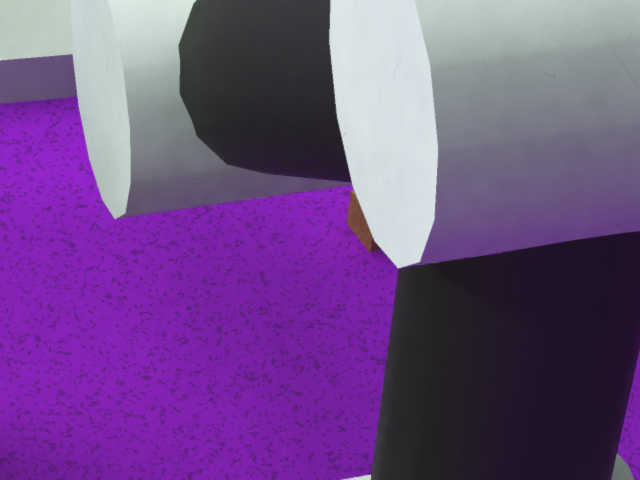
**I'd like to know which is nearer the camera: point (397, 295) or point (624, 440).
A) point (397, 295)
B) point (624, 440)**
A)

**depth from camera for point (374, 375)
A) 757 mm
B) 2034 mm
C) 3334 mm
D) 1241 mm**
D)

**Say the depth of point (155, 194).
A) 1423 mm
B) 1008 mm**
B)

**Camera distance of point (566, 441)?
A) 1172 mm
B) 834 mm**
B)

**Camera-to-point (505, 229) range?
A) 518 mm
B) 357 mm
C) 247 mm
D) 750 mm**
D)

